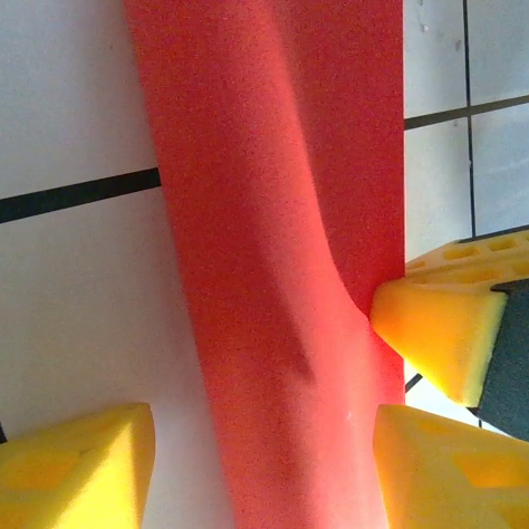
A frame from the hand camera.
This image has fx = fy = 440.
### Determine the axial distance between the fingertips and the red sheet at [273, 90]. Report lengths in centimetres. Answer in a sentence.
Measured along the approach axis, the fingertips are short of the red sheet at [273, 90] by 4.0 centimetres.

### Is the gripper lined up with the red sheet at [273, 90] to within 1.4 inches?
No.

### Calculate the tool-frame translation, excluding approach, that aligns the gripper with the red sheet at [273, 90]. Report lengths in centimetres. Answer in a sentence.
In the end effector's frame, pointing the fingers straight at the red sheet at [273, 90] calls for a shift of 0.3 centimetres right and 6.3 centimetres up.

